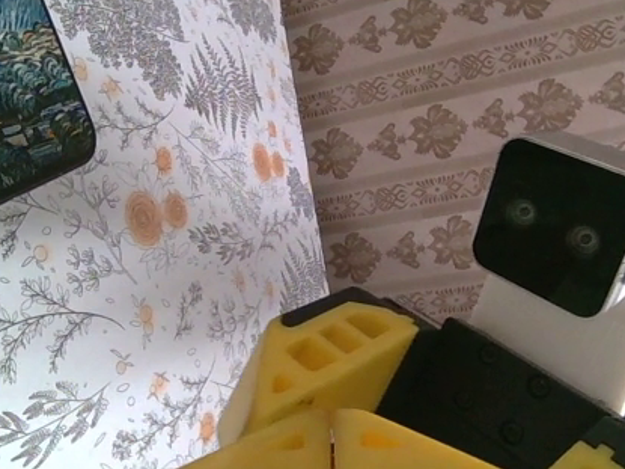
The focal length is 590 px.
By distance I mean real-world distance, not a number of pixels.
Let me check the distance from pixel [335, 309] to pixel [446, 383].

4.2 cm

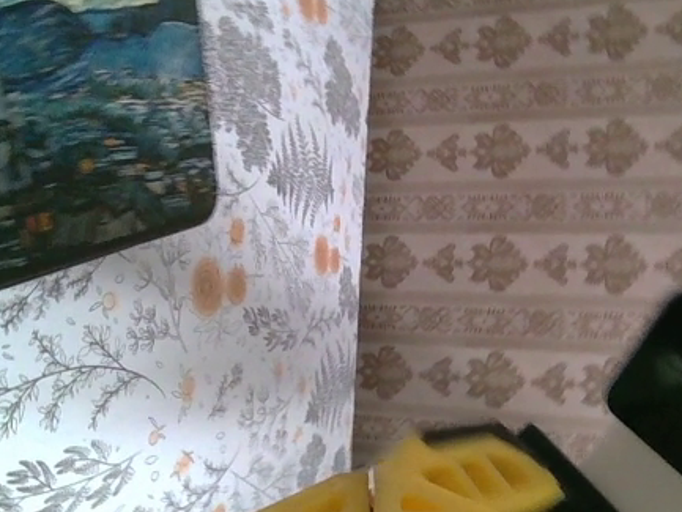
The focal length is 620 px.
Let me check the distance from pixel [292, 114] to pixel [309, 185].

7.0 cm

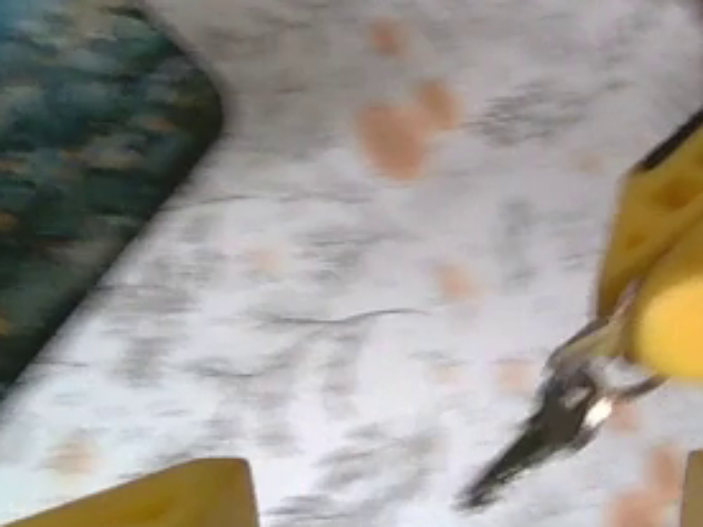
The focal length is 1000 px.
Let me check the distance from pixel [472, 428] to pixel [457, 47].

19.2 cm

